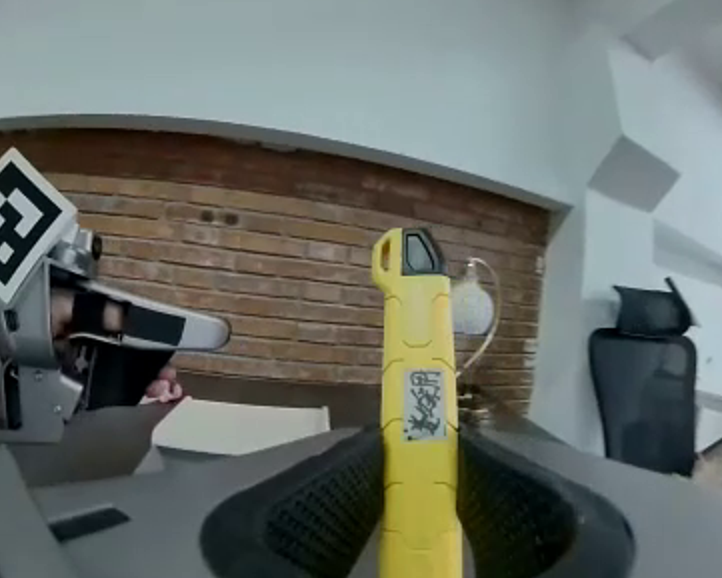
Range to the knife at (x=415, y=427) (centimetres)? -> 10.7 centimetres
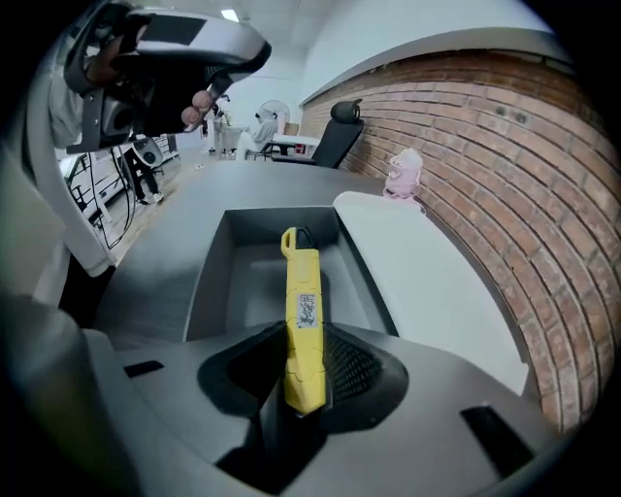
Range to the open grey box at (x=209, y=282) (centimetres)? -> 10.1 centimetres
